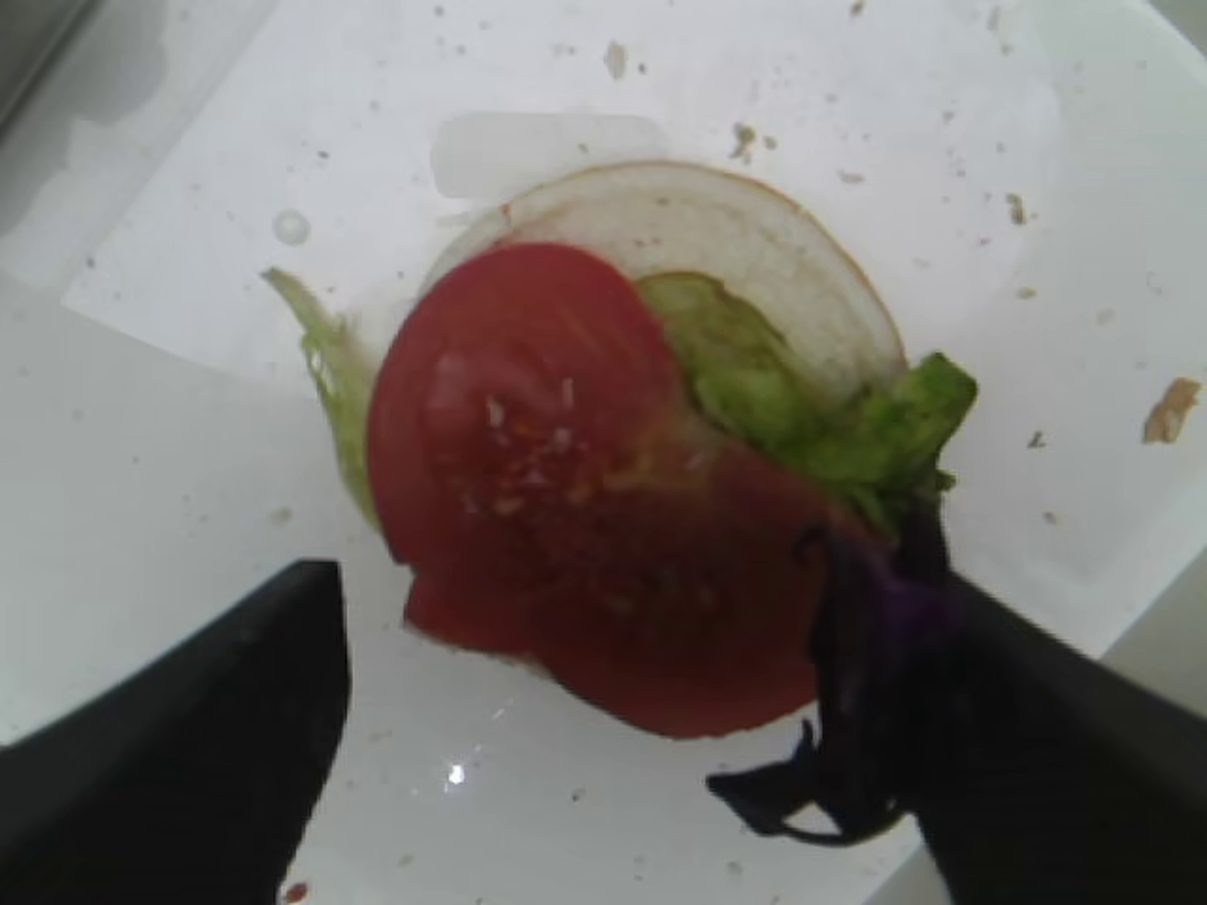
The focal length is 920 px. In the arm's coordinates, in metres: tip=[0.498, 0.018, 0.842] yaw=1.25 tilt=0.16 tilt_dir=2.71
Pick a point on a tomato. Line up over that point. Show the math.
Tomato: pixel (585, 532)
Where the gripper would land: (608, 567)
Error right in the picture ~ -0.003 m
Error up in the picture ~ 0.005 m
Picture right, in the arm's axes = (cos(yaw), sin(yaw)) = (cos(1.25), sin(1.25)) = (0.315, 0.949)
Picture up, in the arm's axes = (-sin(yaw), cos(yaw)) = (-0.949, 0.315)
Move = error right * picture right + error up * picture up = -0.003 * (0.315, 0.949) + 0.005 * (-0.949, 0.315) = (-0.006, -0.001) m
New position = tip + move = (0.498, 0.018) + (-0.006, -0.001) = (0.492, 0.017) m
Distance to move = sqrt((-0.006)**2 + (-0.001)**2) = 0.006 m
Lined up already (within 0.02 m)? 0.006 < 0.02, so yes
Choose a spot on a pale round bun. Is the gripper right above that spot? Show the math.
Pale round bun: pixel (651, 217)
Where the gripper would land: (608, 567)
Error right in the picture ~ 0.008 m
Error up in the picture ~ 0.051 m
Picture right, in the arm's axes = (cos(yaw), sin(yaw)) = (cos(1.25), sin(1.25)) = (0.315, 0.949)
Picture up, in the arm's axes = (-sin(yaw), cos(yaw)) = (-0.949, 0.315)
Move = error right * picture right + error up * picture up = 0.008 * (0.315, 0.949) + 0.051 * (-0.949, 0.315) = (-0.046, 0.024) m
New position = tip + move = (0.498, 0.018) + (-0.046, 0.024) = (0.452, 0.042) m
Distance to move = sqrt((-0.046)**2 + 0.024**2) = 0.052 m
Lined up (within 0.02 m)? 0.052 >= 0.02, so no
